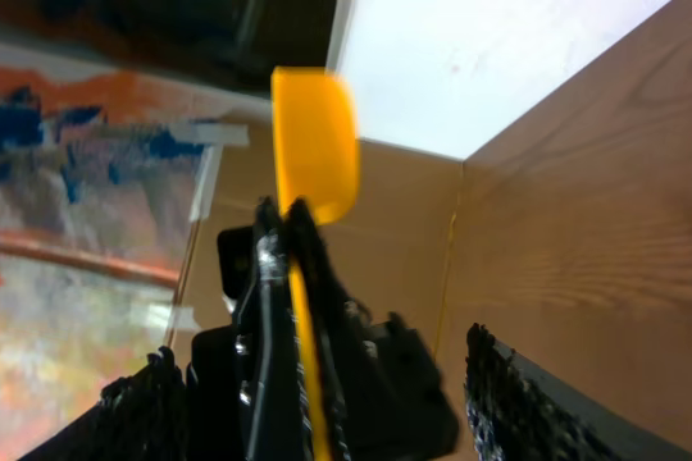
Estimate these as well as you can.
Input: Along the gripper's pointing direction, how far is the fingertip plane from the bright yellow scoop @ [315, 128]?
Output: 3.3 inches.
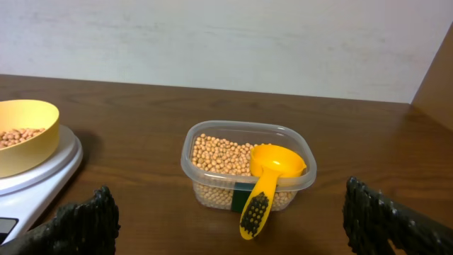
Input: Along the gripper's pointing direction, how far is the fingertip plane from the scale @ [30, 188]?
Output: 5.4 inches.
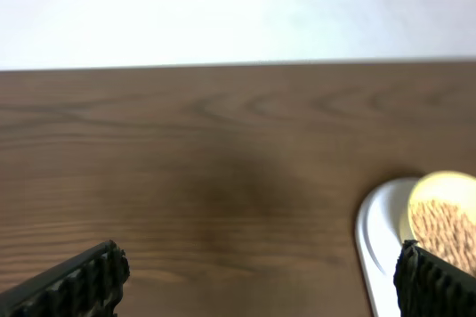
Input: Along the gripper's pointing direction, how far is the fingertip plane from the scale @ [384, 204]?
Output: 8.4 inches.
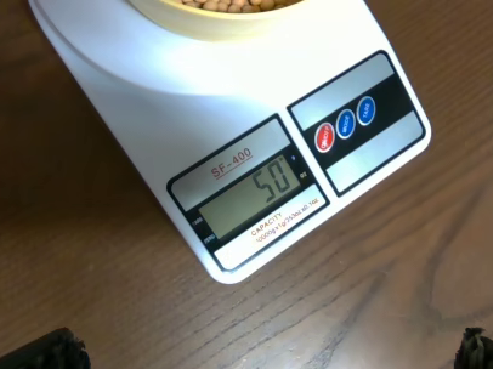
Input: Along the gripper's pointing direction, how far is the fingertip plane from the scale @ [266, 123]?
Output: 5.0 inches.
